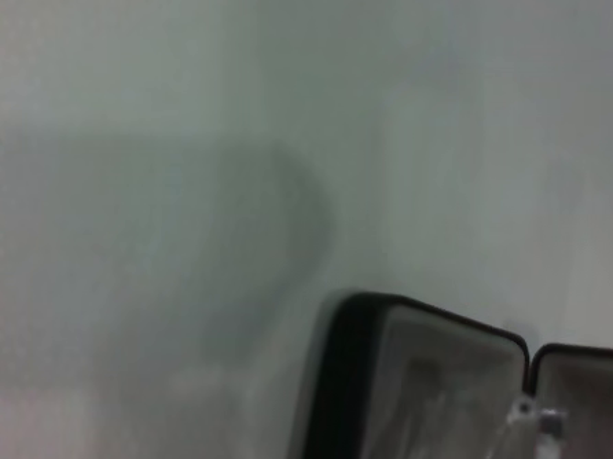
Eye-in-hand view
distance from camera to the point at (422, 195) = 21.7 centimeters
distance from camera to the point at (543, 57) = 24.9 centimeters
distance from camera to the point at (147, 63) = 16.3 centimeters
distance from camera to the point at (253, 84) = 18.1 centimeters
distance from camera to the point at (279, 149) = 18.6 centimeters
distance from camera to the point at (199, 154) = 17.2 centimeters
